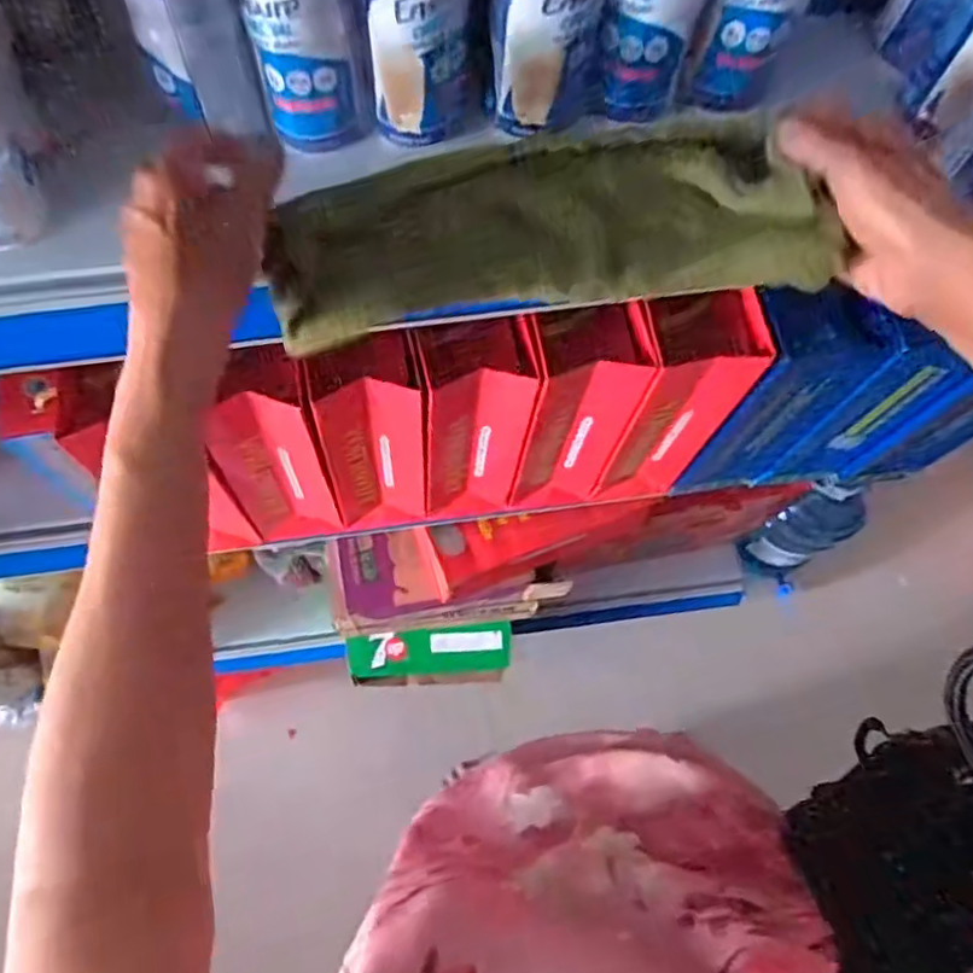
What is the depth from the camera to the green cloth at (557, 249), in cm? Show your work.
Edges: (263, 274), (832, 201)
Real span parallel to the image plane ≈ 28.2 cm
Apparent span = √((832 - 263)² + (274 - 201)²) = 574 px
Focal length ≈ 730 px
Distance = focal length · real span / apparent span = 730 · 28.2 / 574 = 35.9 cm
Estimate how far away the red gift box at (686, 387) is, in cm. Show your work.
Edges: (717, 293), (664, 494)
Real span parallel to the image plane ≈ 17.7 cm
Apparent span = √((717 - 664)² + (494 - 293)²) = 208 px
Distance = focal length · real span / apparent span = 730 · 17.7 / 208 = 62.1 cm
